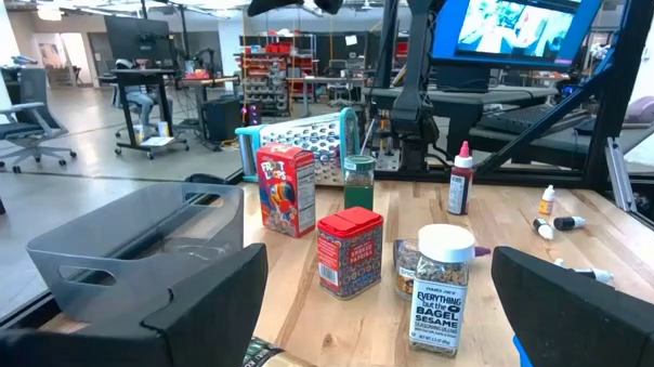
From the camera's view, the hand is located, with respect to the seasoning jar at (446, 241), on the left.
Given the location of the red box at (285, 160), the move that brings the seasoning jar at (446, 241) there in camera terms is 0.17 m to the left, 0.09 m up and 0.20 m forward.
